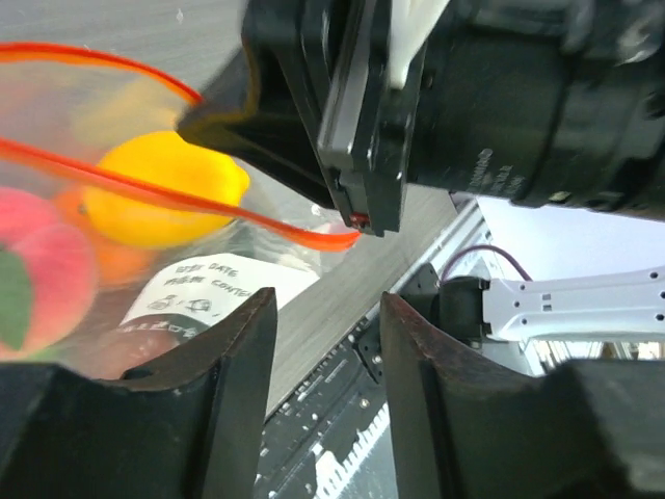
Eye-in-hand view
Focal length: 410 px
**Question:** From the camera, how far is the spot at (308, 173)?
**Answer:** 14.9cm

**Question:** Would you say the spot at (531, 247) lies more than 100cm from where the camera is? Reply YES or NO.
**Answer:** NO

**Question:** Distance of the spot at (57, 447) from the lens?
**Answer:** 3.7cm

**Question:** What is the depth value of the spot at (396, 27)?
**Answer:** 6.9cm

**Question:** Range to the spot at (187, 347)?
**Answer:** 9.0cm

